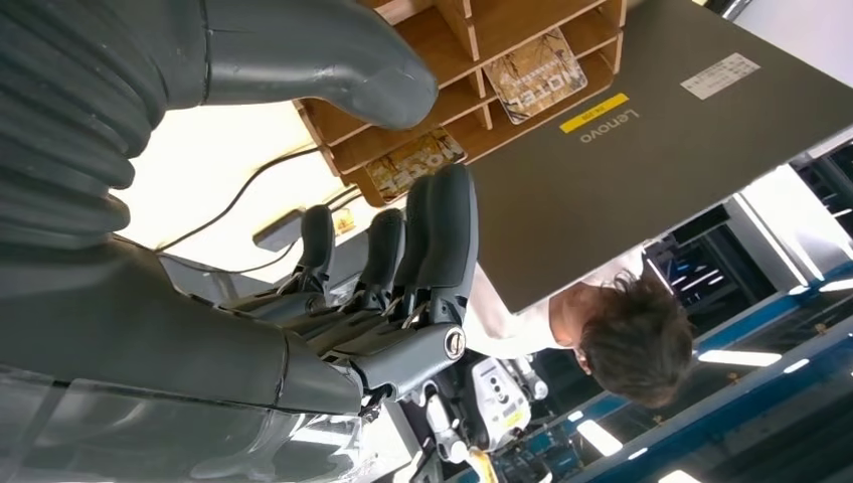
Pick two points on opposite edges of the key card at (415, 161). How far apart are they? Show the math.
True size ≈ 5.4 cm
Endpoints: (375, 185), (453, 139)
Size in the image = √((453 - 375)² + (185 - 139)²) = 91 px
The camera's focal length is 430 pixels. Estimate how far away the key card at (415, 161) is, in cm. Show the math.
Depth = focal length · true size / size in the image = 430 · 5.4 / 91 = 25.5 cm
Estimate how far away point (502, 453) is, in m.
2.048
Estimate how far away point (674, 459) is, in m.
3.679
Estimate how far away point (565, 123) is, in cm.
43.3
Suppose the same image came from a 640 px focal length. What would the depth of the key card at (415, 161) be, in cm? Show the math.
Depth = focal length · true size / size in the image = 640 · 5.4 / 91 = 38.0 cm
